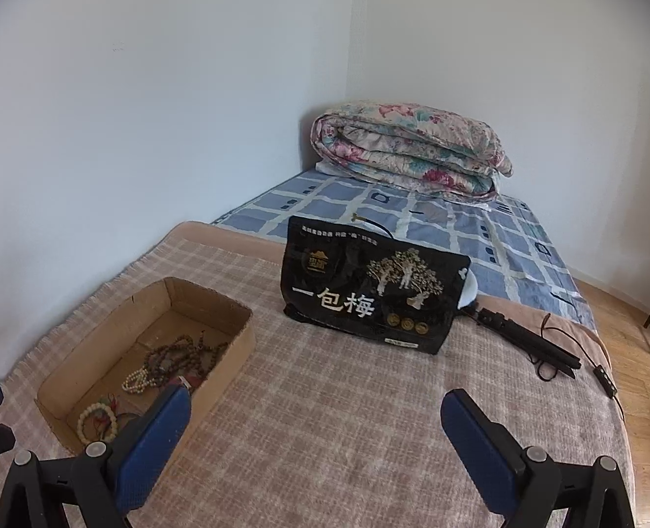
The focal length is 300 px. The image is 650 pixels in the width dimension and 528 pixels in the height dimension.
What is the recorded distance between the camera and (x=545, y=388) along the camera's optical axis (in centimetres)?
33.8

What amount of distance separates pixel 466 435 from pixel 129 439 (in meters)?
0.103

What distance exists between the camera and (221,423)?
0.919 feet

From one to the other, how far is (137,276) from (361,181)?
859mm

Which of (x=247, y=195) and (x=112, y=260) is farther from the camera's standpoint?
(x=247, y=195)

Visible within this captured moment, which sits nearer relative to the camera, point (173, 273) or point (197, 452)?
point (197, 452)

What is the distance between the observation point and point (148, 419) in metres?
0.072

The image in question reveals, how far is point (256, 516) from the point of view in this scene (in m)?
0.197

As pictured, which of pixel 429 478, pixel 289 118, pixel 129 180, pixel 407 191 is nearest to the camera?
pixel 429 478

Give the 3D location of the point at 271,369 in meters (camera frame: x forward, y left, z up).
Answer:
(0.353, 0.066, -0.129)

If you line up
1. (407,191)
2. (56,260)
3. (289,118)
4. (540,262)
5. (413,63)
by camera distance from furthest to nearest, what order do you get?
1. (413,63)
2. (407,191)
3. (289,118)
4. (540,262)
5. (56,260)

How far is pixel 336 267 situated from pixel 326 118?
0.824m

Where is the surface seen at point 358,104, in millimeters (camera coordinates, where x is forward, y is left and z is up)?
(999, -125, 589)

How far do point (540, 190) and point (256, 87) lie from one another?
55.37 inches

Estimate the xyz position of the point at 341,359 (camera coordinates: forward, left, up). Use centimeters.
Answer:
(37.5, -2.2, -12.2)

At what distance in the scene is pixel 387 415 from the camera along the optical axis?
0.308 metres

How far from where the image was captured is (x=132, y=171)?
1.557 feet

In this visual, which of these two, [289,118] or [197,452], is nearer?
[197,452]

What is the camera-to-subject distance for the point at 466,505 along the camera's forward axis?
0.684 feet

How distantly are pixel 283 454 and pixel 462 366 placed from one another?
0.878 ft

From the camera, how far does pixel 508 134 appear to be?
1203 mm

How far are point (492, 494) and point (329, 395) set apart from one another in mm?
288

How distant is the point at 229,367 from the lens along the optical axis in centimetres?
31.2
